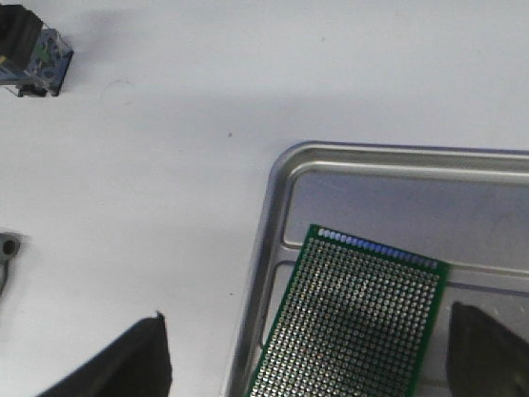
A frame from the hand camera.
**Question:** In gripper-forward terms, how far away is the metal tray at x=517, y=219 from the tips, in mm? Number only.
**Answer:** 80

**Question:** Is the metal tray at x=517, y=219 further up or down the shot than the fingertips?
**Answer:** Up.

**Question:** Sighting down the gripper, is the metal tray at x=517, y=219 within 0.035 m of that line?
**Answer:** No.

